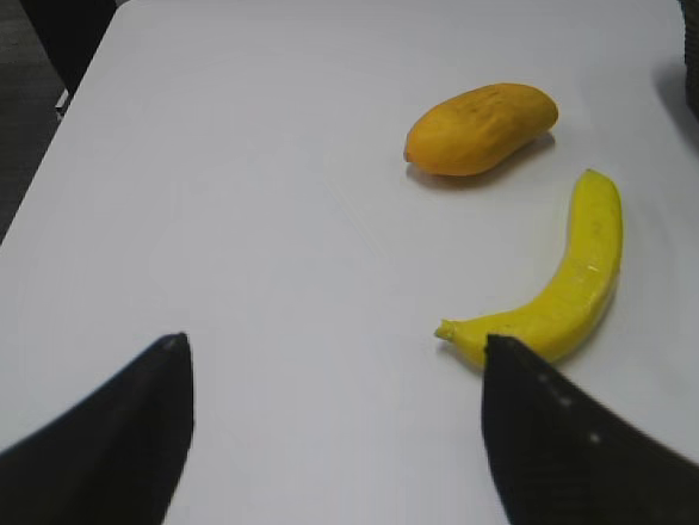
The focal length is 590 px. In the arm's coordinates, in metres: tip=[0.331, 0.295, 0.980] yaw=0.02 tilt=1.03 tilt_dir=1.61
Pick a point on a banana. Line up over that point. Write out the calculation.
Banana: at (568, 280)
Going straight down, the gripper lands: below the image
Offset right in the image ≈ 0.137 m
Offset up in the image ≈ 0.137 m
Image right, in the arm's axes = (cos(yaw), sin(yaw)) = (cos(0.02), sin(0.02)) = (1.000, 0.020)
Image up, in the arm's axes = (-sin(yaw), cos(yaw)) = (-0.020, 1.000)
Move = offset right × image right + offset up × image up = 0.137 × (1.000, 0.020) + 0.137 × (-0.020, 1.000) = (0.134, 0.140) m
Goal = tip + move = (0.331, 0.295) + (0.134, 0.140) = (0.465, 0.435) m
Distance to move = √(0.134² + 0.140²) = 0.194 m
Lined up already (within 0.02 m)? 0.194 ≥ 0.02, so no
